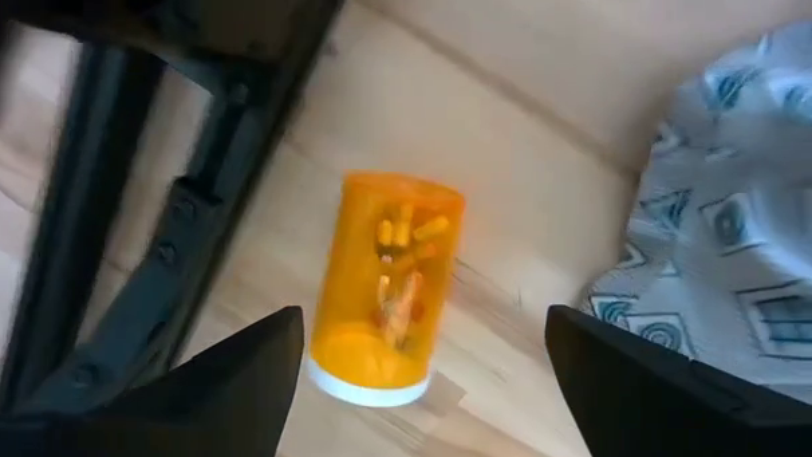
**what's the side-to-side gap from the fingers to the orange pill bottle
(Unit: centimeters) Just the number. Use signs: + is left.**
1.2

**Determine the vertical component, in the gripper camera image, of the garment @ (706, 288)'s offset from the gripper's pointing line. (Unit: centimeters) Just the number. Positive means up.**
0.6

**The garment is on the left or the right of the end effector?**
right

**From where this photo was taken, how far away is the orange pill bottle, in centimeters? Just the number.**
13.1

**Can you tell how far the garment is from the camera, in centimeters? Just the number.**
11.3

